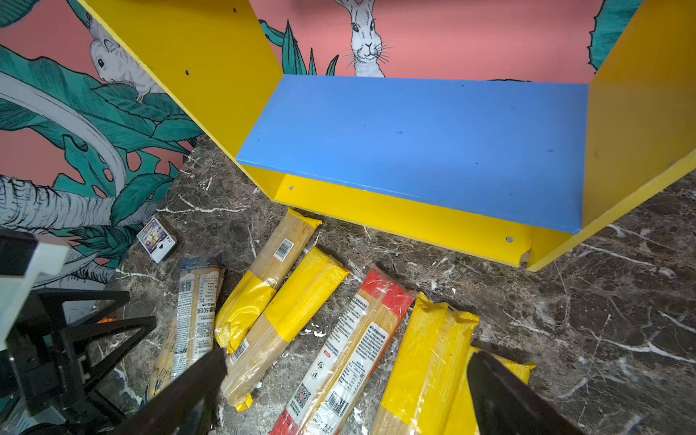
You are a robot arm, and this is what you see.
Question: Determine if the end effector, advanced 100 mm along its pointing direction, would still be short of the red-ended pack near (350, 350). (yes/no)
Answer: yes

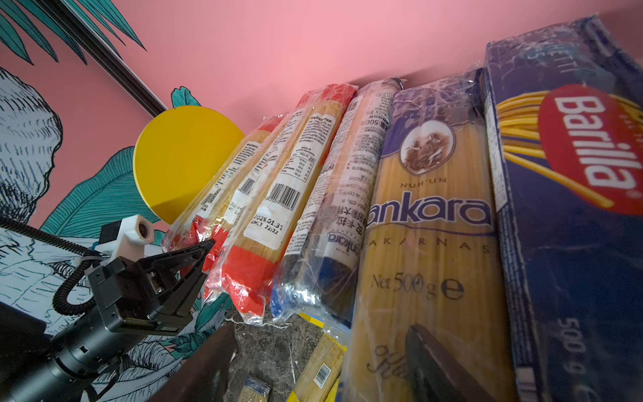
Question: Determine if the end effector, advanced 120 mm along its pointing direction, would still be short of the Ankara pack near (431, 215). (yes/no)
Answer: no

